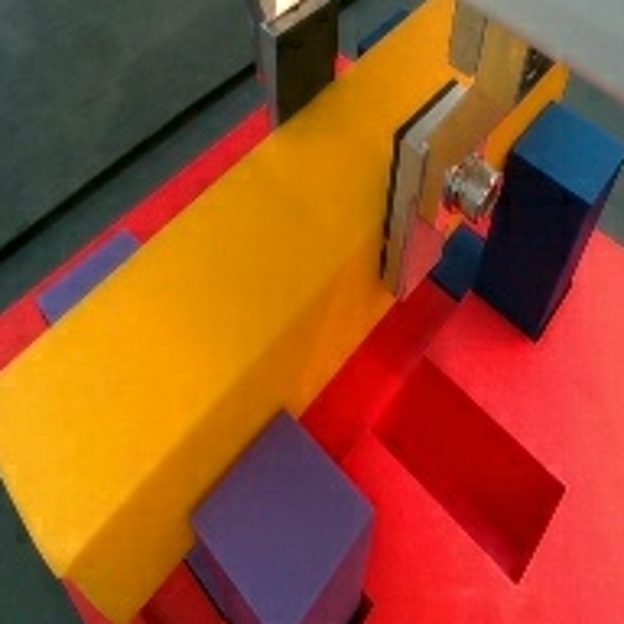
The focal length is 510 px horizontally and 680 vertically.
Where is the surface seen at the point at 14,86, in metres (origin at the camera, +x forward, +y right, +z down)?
(0.297, -0.174, -0.099)

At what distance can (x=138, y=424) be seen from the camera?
97 mm

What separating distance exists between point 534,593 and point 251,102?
301 millimetres

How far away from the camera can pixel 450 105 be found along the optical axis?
10.8 cm

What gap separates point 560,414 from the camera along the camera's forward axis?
185 millimetres

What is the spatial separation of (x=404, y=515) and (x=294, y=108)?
0.338 feet

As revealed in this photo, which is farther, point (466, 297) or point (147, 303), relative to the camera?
point (466, 297)

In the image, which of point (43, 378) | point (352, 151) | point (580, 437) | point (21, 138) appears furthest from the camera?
point (21, 138)

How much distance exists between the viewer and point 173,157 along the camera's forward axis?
1.119 feet

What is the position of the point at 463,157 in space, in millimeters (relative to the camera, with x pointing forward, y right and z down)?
(110, 33, -25)

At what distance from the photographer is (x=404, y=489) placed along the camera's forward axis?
0.17 m

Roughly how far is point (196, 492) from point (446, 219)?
0.07 metres

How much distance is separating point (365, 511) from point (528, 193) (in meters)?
0.11

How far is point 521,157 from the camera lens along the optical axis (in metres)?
0.17

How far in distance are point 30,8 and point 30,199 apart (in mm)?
85

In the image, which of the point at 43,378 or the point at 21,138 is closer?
the point at 43,378

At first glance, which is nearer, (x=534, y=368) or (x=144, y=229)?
(x=534, y=368)

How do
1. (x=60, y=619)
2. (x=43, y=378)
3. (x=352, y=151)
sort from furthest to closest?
(x=60, y=619), (x=352, y=151), (x=43, y=378)

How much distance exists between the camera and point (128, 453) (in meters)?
0.10

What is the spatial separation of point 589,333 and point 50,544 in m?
0.20

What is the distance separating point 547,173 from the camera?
16.4cm

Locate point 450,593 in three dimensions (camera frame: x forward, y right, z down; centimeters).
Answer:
(15.6, 4.3, 6.5)

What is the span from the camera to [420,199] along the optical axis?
11.1cm
